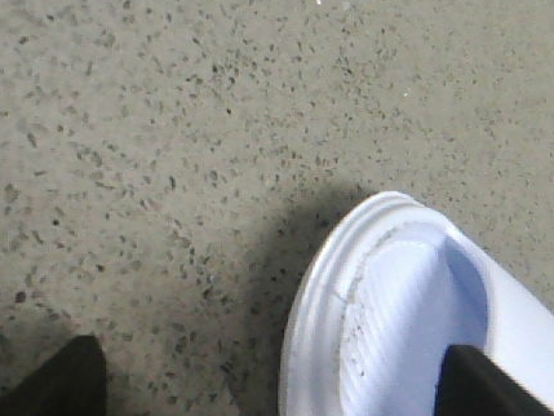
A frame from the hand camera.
Question: Let me know whether the spot at pixel (84, 288) is farther from the camera than 8.3 centimeters. Reply YES or NO.
Answer: YES.

Question: depth check: the spot at pixel (34, 230) vs the spot at pixel (253, 239), which is farther
Answer: The spot at pixel (253, 239).

Question: Between the spot at pixel (291, 164) and the spot at pixel (213, 313), which is at greater depth?
Answer: The spot at pixel (291, 164).

Question: what is distance of the spot at pixel (550, 212) to the camera
Round it.
Answer: ~31 centimeters.

Question: What is the depth value of the spot at pixel (156, 222)? Round it.
Answer: ~15 centimeters.

Question: The spot at pixel (84, 288) from the spot at pixel (550, 212), distance? Round it.
Answer: ~24 centimeters.

Question: Find the distance between the spot at pixel (291, 164) and the spot at pixel (213, 313). Round it.
Answer: ~5 centimeters.

